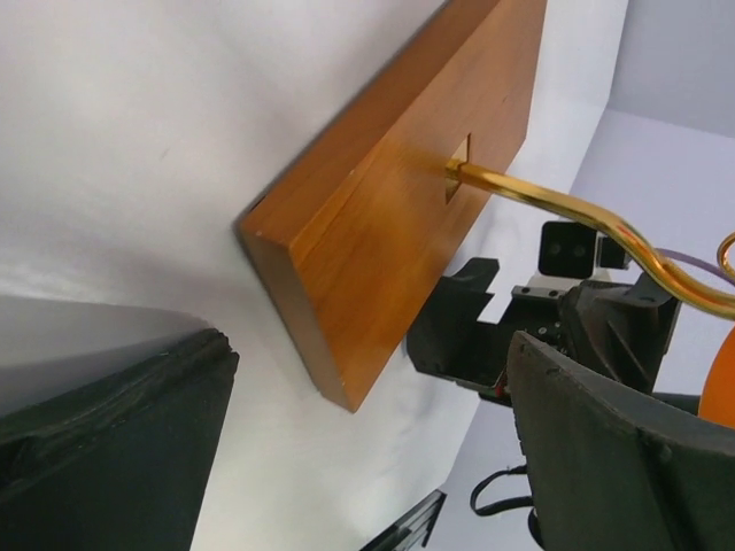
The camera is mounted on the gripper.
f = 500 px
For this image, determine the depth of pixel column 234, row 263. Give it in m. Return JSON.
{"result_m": 0.147}

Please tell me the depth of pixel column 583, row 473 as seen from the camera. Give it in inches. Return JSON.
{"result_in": 3.4}

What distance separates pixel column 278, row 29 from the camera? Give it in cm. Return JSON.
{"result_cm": 12.7}

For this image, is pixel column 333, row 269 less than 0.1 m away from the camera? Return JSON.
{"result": false}

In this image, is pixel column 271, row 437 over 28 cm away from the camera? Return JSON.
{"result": false}

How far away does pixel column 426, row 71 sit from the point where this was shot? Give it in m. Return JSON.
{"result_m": 0.170}

